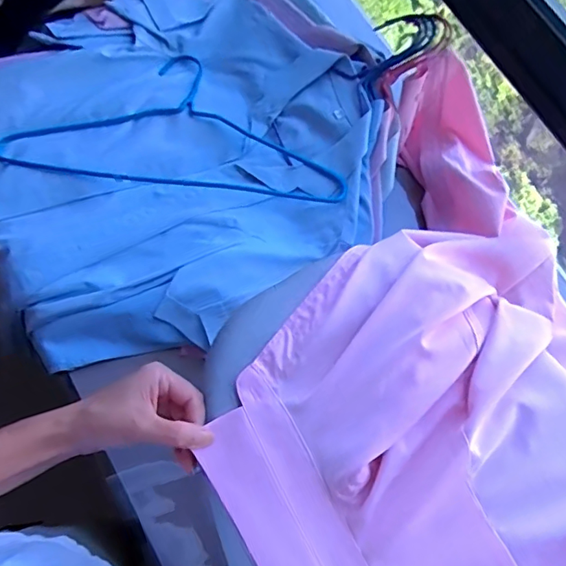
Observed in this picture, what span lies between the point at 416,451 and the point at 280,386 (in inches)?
4.70

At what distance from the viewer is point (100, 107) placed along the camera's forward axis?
2.184 feet

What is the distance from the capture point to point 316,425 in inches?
15.33

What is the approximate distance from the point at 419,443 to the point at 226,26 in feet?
2.00

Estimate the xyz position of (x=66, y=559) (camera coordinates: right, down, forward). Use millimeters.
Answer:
(-191, 245, 432)

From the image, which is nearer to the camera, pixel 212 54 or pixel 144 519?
pixel 144 519

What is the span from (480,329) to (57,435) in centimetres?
35.1

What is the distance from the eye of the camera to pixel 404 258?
44.8 cm

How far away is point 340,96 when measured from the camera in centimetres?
64.4

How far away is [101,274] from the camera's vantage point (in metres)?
0.58

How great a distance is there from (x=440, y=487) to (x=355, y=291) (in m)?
0.17

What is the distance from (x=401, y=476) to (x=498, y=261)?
28.4cm

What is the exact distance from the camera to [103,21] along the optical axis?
0.70 m

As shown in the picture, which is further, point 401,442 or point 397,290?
point 397,290

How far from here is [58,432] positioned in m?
0.38

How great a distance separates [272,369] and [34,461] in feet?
0.64

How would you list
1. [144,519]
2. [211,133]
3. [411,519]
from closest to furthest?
[411,519], [144,519], [211,133]

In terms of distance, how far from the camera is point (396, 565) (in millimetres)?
359

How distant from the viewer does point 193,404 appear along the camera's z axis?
40.1 centimetres

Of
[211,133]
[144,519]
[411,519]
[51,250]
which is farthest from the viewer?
[211,133]

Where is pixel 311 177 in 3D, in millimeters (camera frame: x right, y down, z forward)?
(37, -129, 633)

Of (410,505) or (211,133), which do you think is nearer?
(410,505)

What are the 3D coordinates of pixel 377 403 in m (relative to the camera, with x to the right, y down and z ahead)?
(0.075, 0.095, 0.385)
